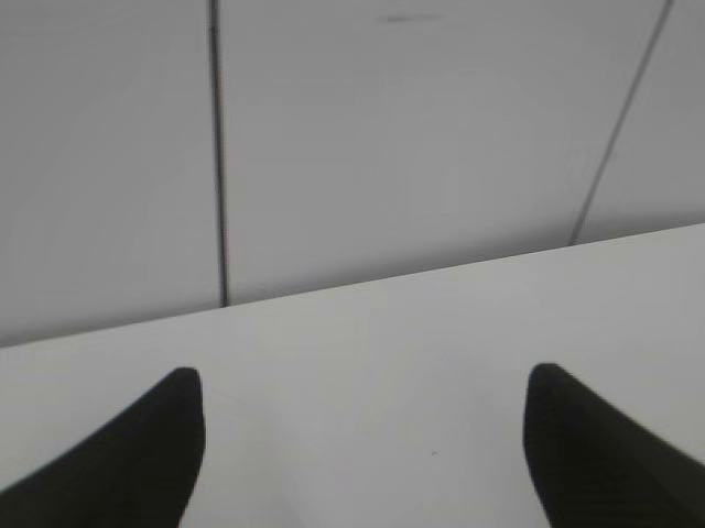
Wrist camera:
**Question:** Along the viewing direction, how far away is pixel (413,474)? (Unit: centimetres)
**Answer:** Around 36.2 cm

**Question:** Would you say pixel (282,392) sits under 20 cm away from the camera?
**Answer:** Nope

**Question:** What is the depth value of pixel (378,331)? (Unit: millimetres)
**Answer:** Around 474 mm

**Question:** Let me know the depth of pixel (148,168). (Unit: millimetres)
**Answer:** Around 417 mm

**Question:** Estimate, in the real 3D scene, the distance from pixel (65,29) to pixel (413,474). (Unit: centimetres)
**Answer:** Around 36.5 cm

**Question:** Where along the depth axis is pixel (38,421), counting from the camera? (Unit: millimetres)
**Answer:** Around 385 mm

